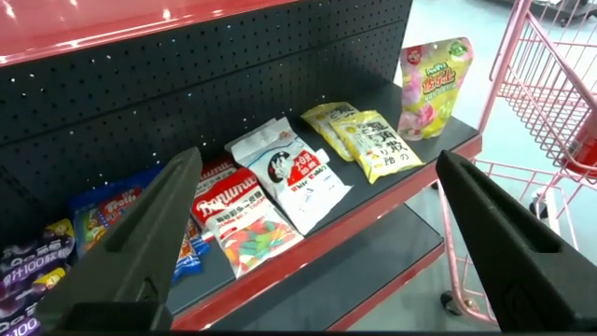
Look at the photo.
So how far away from us is the surface at (227, 293) in this picture?
(1) 0.465m
(2) 0.785m
Answer:
1
So how far away from us is the surface at (66, 83) in this picture?
(1) 0.249m
(2) 0.449m
(3) 1.468m
(4) 0.812m
Answer:
2
So how far away from us is the surface at (429, 296) in this picture?
(1) 0.662m
(2) 1.882m
(3) 0.938m
(4) 1.329m
Answer:
3
So how far away from us is the surface at (219, 32) in this picture?
(1) 2.569m
(2) 0.533m
(3) 1.170m
(4) 0.243m
Answer:
2
So how far away from us is the surface at (237, 156) in this picture?
(1) 0.578m
(2) 0.292m
Answer:
1
So how far away from us is the surface at (130, 139) in this picture?
(1) 0.928m
(2) 0.549m
Answer:
2
How far is the surface at (429, 296) from the surface at (109, 27)?
(1) 3.593m
(2) 0.555m
(3) 1.034m
(4) 1.927m
Answer:
3
what depth is the surface at (109, 27) at
(1) 0.172m
(2) 0.103m
(3) 0.062m
Answer:
1
